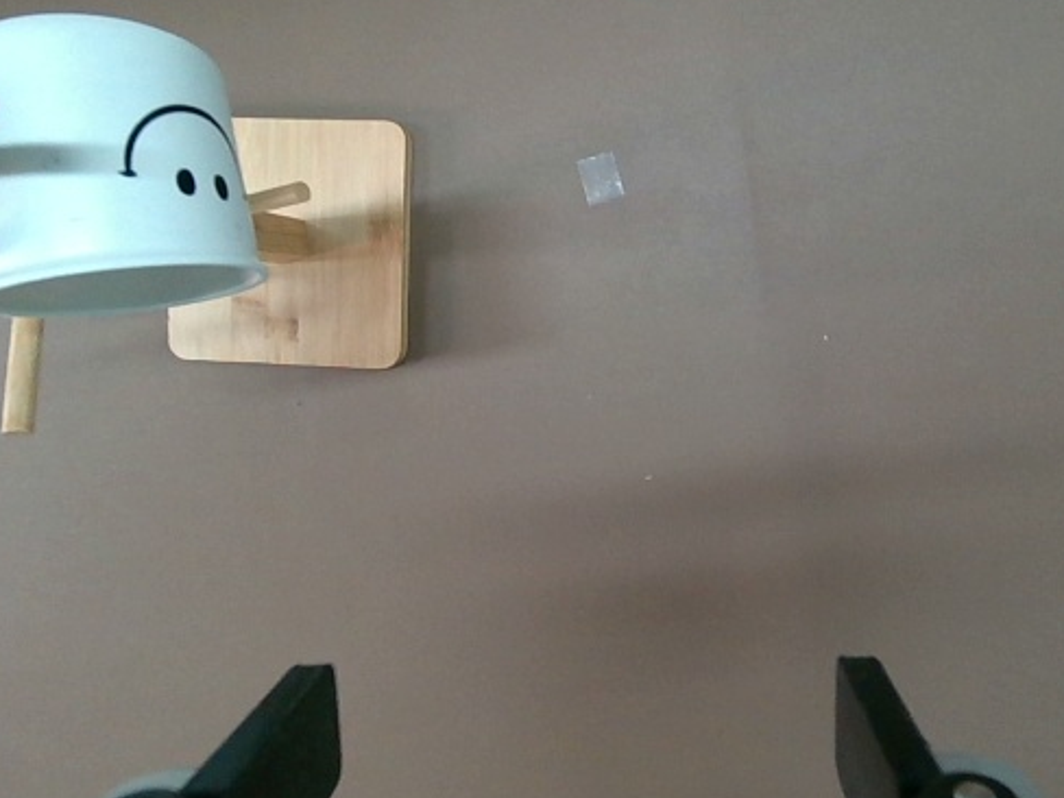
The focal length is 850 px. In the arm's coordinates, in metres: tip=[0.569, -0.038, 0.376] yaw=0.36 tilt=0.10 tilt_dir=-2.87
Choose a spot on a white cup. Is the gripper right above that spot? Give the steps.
White cup: at (99, 177)
Going straight down, the gripper lands at: (688, 409)
Offset right in the image ≈ -0.176 m
Offset up in the image ≈ 0.115 m
Image right, in the arm's axes = (cos(yaw), sin(yaw)) = (cos(0.36), sin(0.36)) = (0.936, 0.352)
Image up, in the arm's axes = (-sin(yaw), cos(yaw)) = (-0.352, 0.936)
Move = offset right × image right + offset up × image up = -0.176 × (0.936, 0.352) + 0.115 × (-0.352, 0.936) = (-0.205, 0.046) m
Target = tip + move = (0.569, -0.038) + (-0.205, 0.046) = (0.364, 0.008) m
Distance to move = √((-0.205)² + 0.046²) = 0.210 m
Lined up (within 0.02 m)? 0.210 ≥ 0.02, so no
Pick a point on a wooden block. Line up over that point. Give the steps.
Wooden block: at (330, 308)
Going straight down, the gripper lands at: (688, 409)
Offset right in the image ≈ -0.233 m
Offset up in the image ≈ 0.068 m
Image right, in the arm's axes = (cos(yaw), sin(yaw)) = (cos(0.36), sin(0.36)) = (0.936, 0.352)
Image up, in the arm's axes = (-sin(yaw), cos(yaw)) = (-0.352, 0.936)
Move = offset right × image right + offset up × image up = -0.233 × (0.936, 0.352) + 0.068 × (-0.352, 0.936) = (-0.242, -0.018) m
Target = tip + move = (0.569, -0.038) + (-0.242, -0.018) = (0.327, -0.056) m
Distance to move = √((-0.242)² + (-0.018)²) = 0.243 m
Lined up to begin with (within 0.02 m)? 0.243 ≥ 0.02, so no
